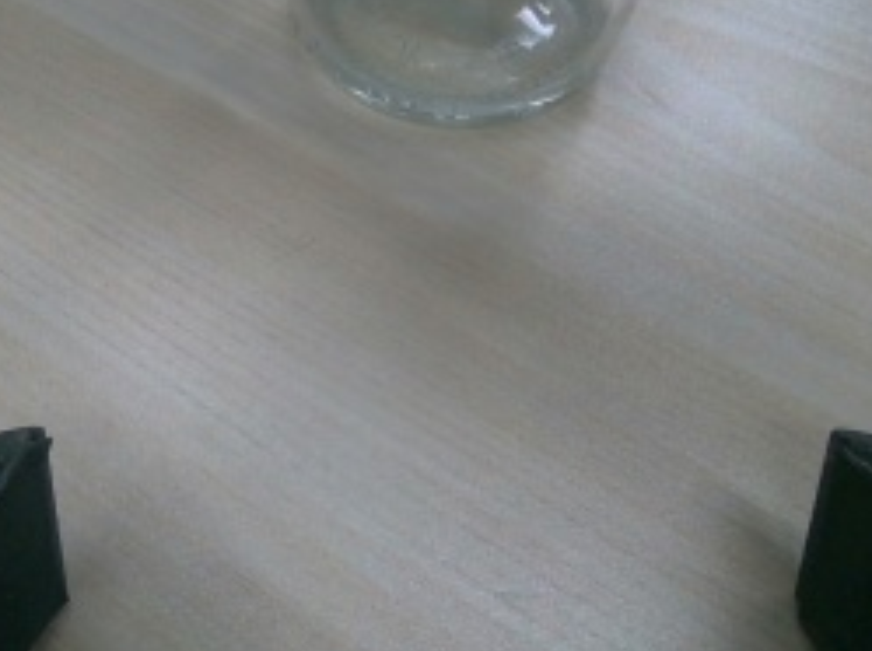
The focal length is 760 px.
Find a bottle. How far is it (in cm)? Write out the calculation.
Pixel: (453, 50)
Endpoints: (313, 52), (607, 52)
Span in pixels = 607 - 313 = 294 px
Actual span ≈ 5.5 cm
Distance = focal length · actual span / span in pixels = 760 · 5.5 / 294 = 14.2 cm
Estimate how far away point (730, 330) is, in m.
0.116
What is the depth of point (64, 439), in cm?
10.8
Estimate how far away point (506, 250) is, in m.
0.123
